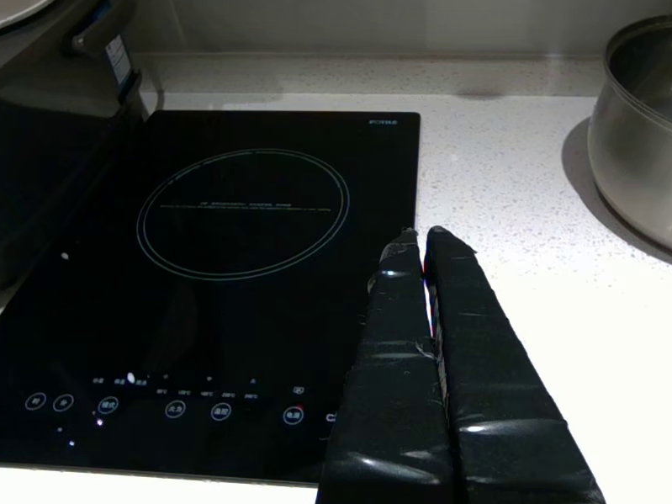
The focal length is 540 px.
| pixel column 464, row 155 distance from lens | 54.8 cm |
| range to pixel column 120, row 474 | 33.3 cm |
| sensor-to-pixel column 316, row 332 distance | 39.4 cm |
